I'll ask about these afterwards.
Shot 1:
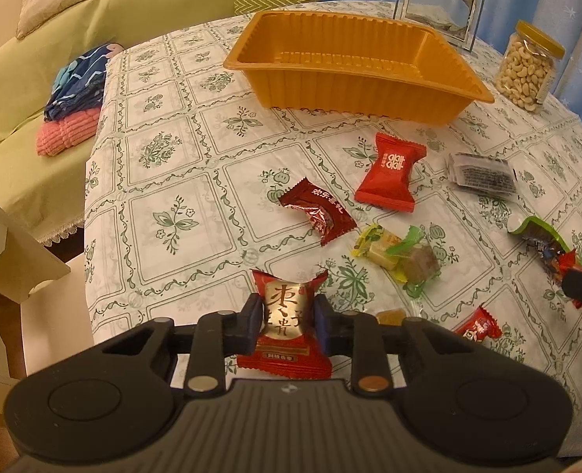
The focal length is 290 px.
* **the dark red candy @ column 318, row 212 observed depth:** 202 millimeters
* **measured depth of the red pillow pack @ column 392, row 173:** 210 millimeters
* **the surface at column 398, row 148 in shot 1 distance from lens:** 218 millimeters
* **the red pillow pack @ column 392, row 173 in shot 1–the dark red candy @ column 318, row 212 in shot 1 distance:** 67 millimeters
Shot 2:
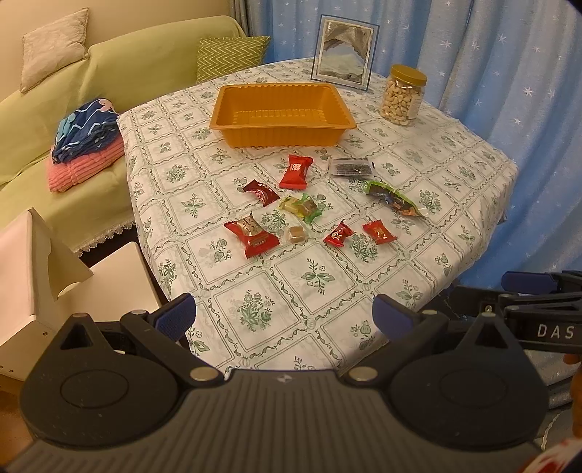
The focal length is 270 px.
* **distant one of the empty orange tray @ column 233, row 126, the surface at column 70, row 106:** the surface at column 70, row 106
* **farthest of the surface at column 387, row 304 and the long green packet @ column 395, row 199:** the long green packet @ column 395, row 199
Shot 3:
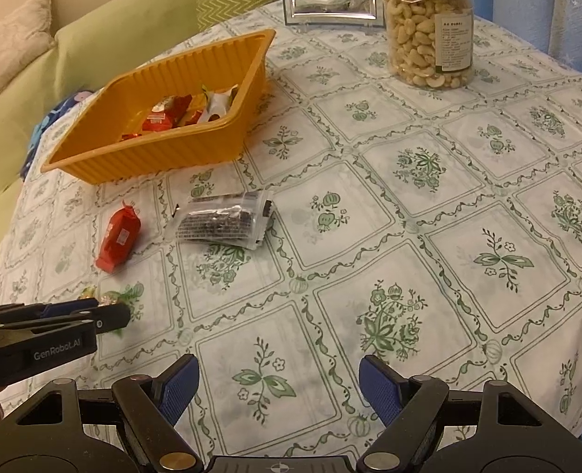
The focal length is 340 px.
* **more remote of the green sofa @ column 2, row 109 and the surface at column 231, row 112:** the green sofa @ column 2, row 109
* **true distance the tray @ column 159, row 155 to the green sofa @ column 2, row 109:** 1501 millimeters
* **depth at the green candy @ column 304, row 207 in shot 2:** 394 millimeters
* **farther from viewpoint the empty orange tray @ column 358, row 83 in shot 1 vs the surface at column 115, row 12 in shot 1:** the surface at column 115, row 12 in shot 1
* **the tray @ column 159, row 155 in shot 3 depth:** 328 millimeters
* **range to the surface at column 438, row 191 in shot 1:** 232 millimeters
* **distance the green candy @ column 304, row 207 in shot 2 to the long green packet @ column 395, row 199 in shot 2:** 150 millimeters
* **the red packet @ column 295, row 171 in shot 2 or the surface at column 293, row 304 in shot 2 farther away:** the red packet @ column 295, row 171 in shot 2
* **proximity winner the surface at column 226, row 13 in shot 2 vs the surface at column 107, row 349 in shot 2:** the surface at column 107, row 349 in shot 2
